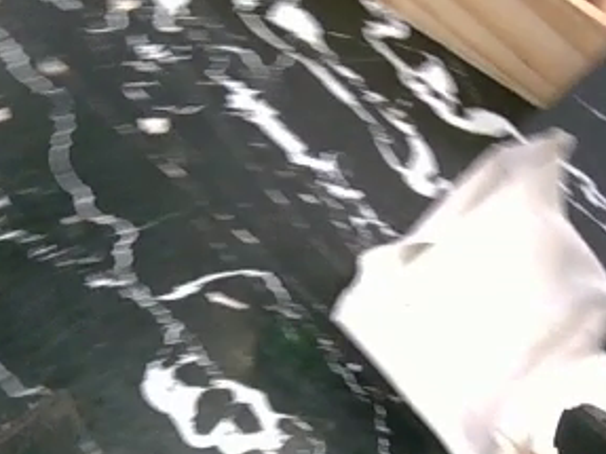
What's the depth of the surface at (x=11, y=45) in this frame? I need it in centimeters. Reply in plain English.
The depth is 27.1 centimetres.

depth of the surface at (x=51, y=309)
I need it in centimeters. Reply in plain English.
Roughly 23.3 centimetres.

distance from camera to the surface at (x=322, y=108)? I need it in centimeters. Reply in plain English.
The surface at (x=322, y=108) sits about 31.0 centimetres away.

